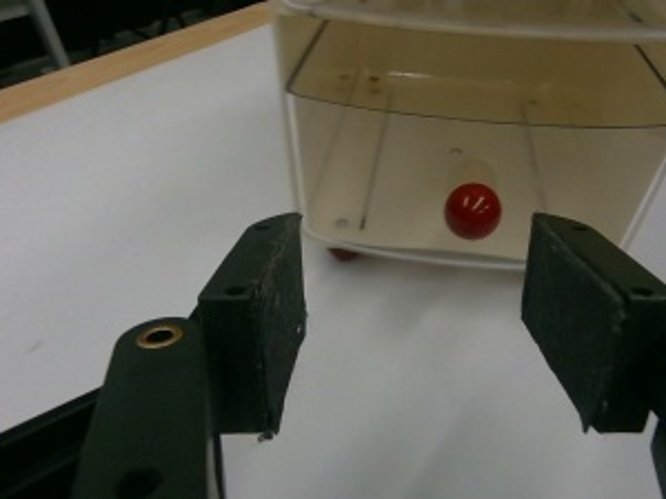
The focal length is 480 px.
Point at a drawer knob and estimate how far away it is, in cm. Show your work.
Pixel: (473, 211)
Edge pixels: (472, 182), (472, 238)
Size in the image = 238 − 182 = 56 px
Actual size ≈ 1.7 cm
Distance = focal length × actual size ÷ size in the image = 480 × 1.7 ÷ 56 = 14.6 cm
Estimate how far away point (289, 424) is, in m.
0.157
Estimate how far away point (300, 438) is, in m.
0.154
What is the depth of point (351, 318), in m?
0.190
